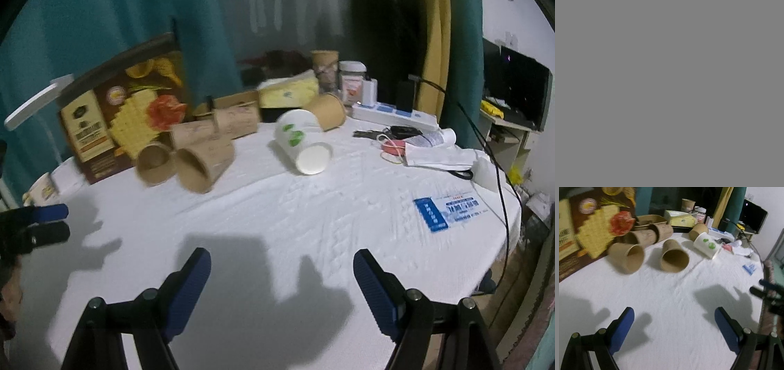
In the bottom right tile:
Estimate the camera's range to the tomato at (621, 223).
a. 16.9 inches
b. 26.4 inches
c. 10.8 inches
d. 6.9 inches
c
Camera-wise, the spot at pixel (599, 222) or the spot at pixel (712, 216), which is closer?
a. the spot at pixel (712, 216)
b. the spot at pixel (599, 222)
b
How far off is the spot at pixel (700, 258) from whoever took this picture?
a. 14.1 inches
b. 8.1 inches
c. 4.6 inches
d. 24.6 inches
a
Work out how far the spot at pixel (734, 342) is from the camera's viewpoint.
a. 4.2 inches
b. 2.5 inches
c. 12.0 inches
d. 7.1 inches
b
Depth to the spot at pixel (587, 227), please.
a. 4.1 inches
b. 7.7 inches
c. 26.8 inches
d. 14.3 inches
b
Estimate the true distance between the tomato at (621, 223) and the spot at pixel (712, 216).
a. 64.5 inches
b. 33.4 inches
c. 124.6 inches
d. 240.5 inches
b
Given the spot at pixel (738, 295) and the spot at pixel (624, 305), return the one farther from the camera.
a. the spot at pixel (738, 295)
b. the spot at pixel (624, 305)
a
